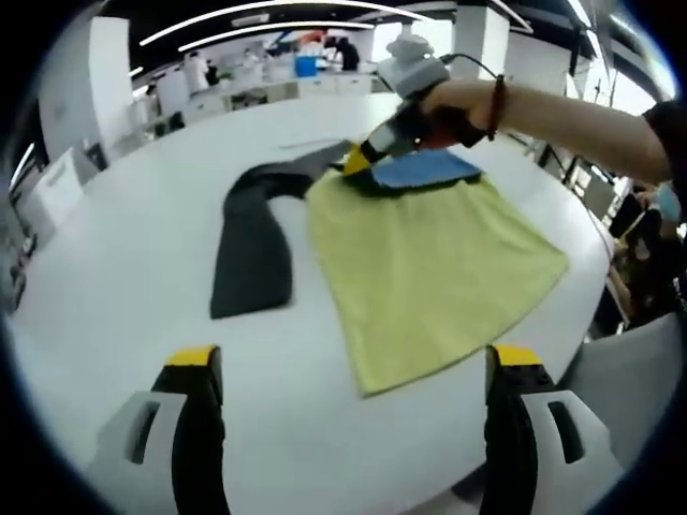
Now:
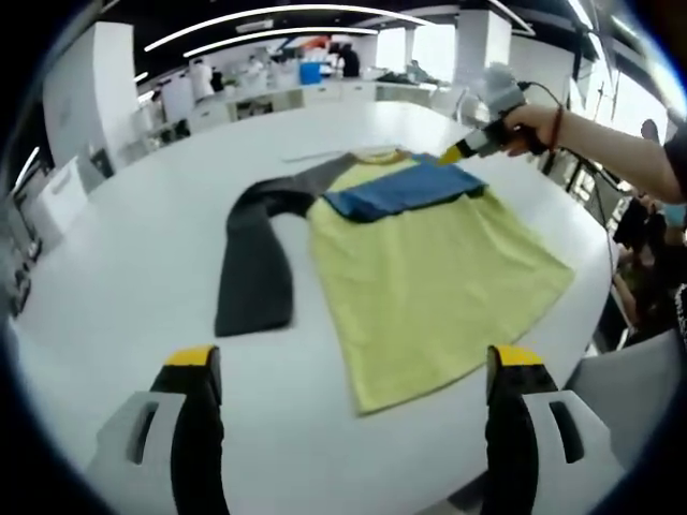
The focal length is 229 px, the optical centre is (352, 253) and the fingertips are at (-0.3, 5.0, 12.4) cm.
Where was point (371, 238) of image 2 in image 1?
[370, 220]
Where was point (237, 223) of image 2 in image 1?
[234, 206]
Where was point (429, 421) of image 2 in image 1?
[434, 403]
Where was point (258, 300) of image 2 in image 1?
[255, 281]
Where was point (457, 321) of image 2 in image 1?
[457, 302]
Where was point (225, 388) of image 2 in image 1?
[225, 387]
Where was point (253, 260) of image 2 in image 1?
[250, 241]
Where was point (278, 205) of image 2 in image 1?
[276, 187]
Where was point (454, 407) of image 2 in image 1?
[457, 389]
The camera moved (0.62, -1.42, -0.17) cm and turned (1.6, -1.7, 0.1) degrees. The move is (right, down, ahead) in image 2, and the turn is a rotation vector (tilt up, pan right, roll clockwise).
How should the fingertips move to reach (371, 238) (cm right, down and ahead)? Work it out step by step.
Match in image 1: (370, 220)
Lens distortion: small
With the camera's turn undone = (370, 220) rotated by (-1.6, 1.7, -0.1) degrees = (377, 226)
Shift in y = 226 − 238 = -12 px
Pixels from centre = 226 − 253 = -27 px
Depth = (focal length × move down − pixels from centre × move ahead) ÷ shift = (229 × (-1.42) − (-27) × (-0.17)) ÷ (-12) = (-325.18 − 4.59) ÷ (-12) = -329.77 ÷ (-12) = 27.5 cm
Right of the camera = (x − centre x) × depth ÷ focal length = (371 − 352) × 27.5 ÷ 229 = 2.3 cm
Down from the camera = (y − centre y) × depth ÷ focal length = (238 − 253) × 27.5 ÷ 229 = -1.8 cm
Offset = (right, down, depth) − fingertips = (2.3, -1.8, 27.5) − (-0.3, 5.0, 12.4) = (2.6, -6.8, 15.1) cm
Between the fingers? no
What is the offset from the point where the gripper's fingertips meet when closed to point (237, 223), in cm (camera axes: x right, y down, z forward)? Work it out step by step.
Match in image 1: (234, 206)
Lens distortion: too large to triangulate
Depth by eye ≈ 28.1 cm
Right of the camera ≈ -15.5 cm
Down from the camera ≈ -4.1 cm
Offset = (right, down, depth) − fingertips = (-15.5, -4.1, 28.1) − (-0.3, 5.0, 12.4) = (-15.2, -9.1, 15.7) cm
Between the fingers? no
